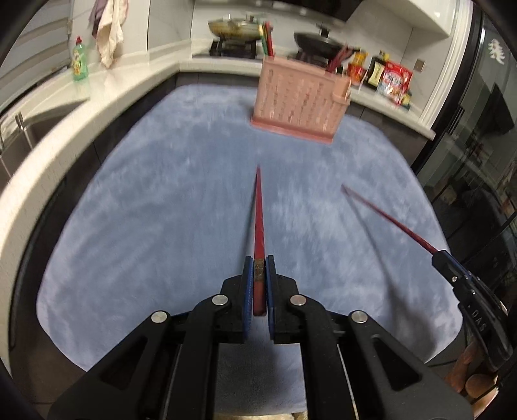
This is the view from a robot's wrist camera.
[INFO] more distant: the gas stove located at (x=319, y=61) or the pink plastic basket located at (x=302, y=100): gas stove
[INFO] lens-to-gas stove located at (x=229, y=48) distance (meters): 0.726
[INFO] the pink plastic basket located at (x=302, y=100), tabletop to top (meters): 0.139
